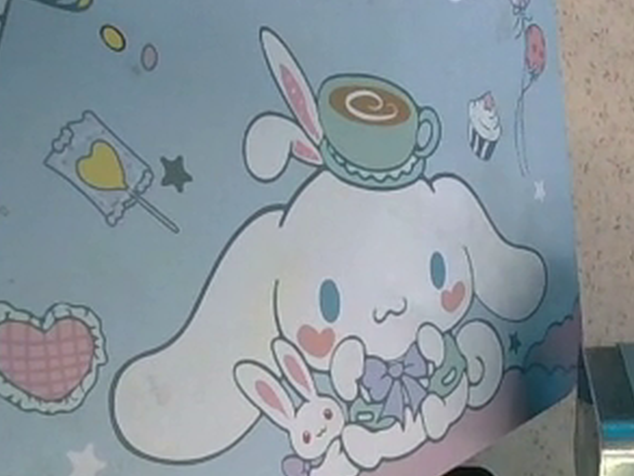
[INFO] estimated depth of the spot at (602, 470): 16 centimetres
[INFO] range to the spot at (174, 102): 14 centimetres
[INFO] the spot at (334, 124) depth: 16 centimetres
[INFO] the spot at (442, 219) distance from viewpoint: 19 centimetres
